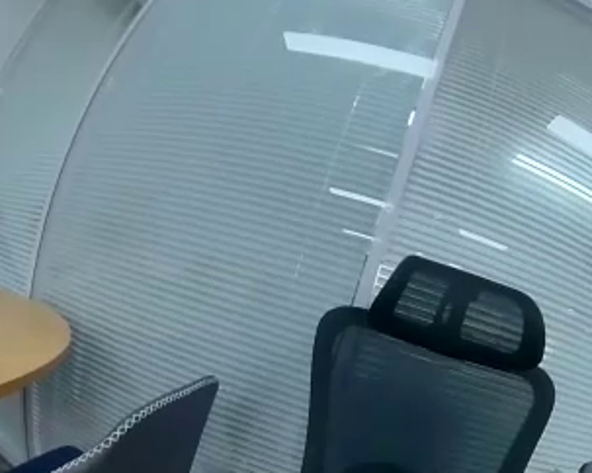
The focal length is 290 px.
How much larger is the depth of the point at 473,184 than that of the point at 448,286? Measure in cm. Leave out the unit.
13.3

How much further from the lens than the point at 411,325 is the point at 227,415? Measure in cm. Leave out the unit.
15.7

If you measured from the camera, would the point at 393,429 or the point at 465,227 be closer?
point at 393,429

